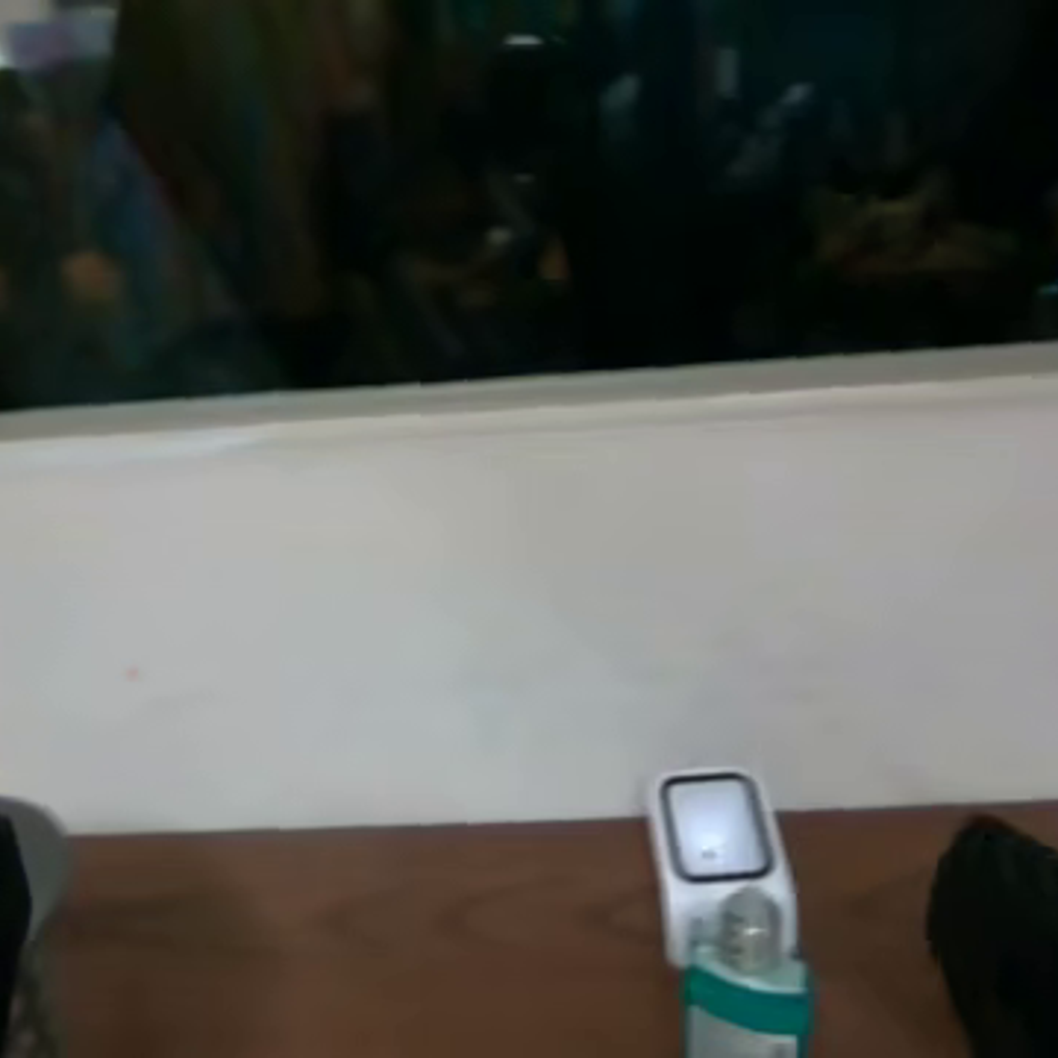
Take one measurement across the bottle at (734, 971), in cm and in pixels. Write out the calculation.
Actual size ≈ 6.4 cm
Edges: (686, 971), (806, 971)
Apparent size = 806 - 686 = 120 px
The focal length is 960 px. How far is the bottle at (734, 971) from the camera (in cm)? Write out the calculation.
Depth = focal length · actual size / apparent size = 960 · 6.4 / 120 = 51.2 cm
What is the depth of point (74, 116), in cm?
63.6
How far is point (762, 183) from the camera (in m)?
0.638
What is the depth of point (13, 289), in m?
0.688
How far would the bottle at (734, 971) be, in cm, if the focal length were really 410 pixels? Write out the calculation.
Depth = focal length · actual size / apparent size = 410 · 6.4 / 120 = 21.9 cm
